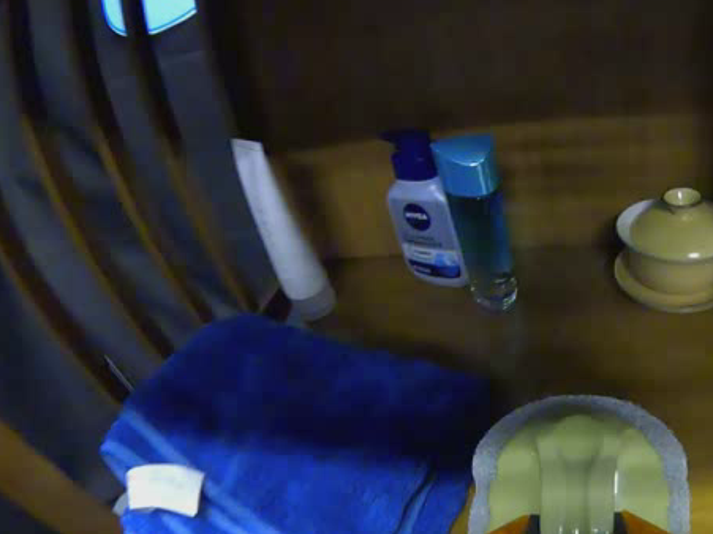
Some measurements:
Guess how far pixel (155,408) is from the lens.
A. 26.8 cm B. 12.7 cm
A.
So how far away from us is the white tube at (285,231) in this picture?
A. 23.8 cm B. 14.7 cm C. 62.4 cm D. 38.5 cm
D.
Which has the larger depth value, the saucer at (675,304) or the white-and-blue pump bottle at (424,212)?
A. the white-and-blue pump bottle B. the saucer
A.
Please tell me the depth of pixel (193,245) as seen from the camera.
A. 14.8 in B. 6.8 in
A.
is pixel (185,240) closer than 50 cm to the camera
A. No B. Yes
B.
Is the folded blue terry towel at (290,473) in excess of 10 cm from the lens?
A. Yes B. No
A.
